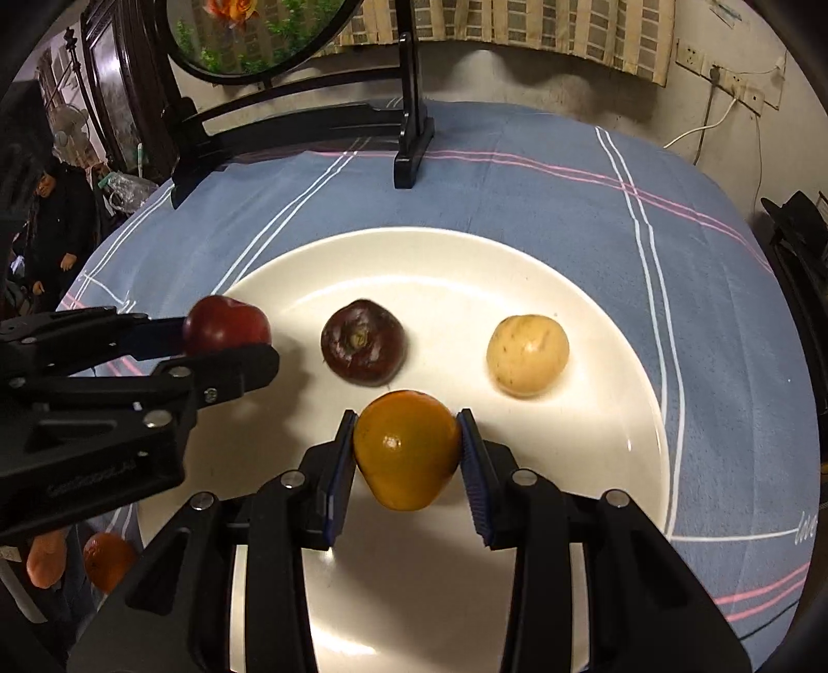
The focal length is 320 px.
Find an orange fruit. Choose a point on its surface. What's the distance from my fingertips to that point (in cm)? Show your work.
Where the fingertips would meet: at (412, 426), depth: about 12.9 cm
Orange fruit: at (407, 448), depth: about 9.5 cm
Forward = object depth - fingertip depth = 9.5 - 12.9 = -3.4 cm
Right of the fingertips: about -0.2 cm
Down from the fingertips: about -0.3 cm
Distance = sqrt(forward^2 + right^2 + down^2) = sqrt((-3.4)^2 + (-0.2)^2 + (-0.3)^2) = 3.4 cm
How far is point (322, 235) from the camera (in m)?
0.243
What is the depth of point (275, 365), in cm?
12.4
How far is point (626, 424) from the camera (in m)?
0.117
